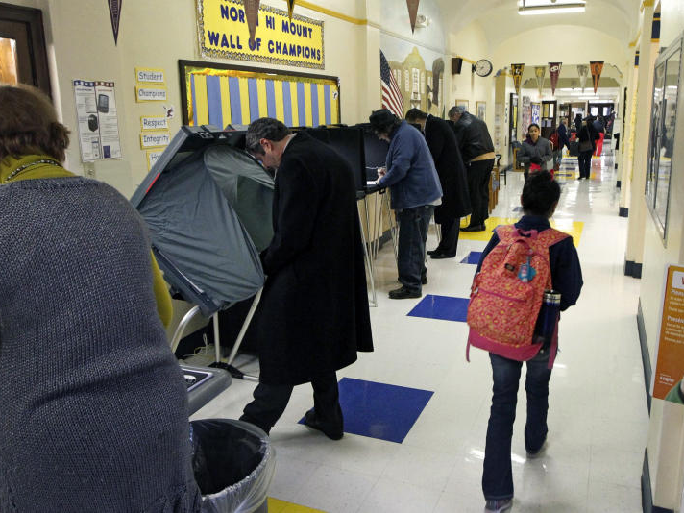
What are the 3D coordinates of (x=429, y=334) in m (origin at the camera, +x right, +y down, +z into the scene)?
(0.62, 0.55, 4.27)

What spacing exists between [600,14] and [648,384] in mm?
11510

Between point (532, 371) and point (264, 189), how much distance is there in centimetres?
161

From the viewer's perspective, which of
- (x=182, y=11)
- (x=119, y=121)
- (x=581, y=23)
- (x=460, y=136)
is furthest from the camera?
(x=581, y=23)

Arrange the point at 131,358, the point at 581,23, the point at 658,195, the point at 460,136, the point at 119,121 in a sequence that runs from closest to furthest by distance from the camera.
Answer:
the point at 131,358 < the point at 658,195 < the point at 119,121 < the point at 460,136 < the point at 581,23

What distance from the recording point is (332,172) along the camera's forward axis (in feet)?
7.94

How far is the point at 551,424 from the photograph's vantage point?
2994 mm

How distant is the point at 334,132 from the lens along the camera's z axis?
5.08m

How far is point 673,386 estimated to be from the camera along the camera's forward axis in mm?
1564

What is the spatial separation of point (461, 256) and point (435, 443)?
3873 millimetres

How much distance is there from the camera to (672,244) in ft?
6.95

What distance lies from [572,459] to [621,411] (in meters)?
0.60

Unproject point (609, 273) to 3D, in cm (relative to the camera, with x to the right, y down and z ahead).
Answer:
(252, 16, 572)

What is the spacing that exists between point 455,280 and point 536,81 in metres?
18.4

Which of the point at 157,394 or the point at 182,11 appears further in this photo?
the point at 182,11

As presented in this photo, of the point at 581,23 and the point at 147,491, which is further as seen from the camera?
the point at 581,23

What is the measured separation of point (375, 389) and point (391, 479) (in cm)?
87

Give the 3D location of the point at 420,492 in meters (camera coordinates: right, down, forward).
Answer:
(0.32, 0.97, 2.50)

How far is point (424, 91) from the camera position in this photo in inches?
353

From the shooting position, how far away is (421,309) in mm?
4831

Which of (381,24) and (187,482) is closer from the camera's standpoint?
(187,482)

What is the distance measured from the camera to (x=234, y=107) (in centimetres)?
467

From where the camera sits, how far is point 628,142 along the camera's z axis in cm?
844
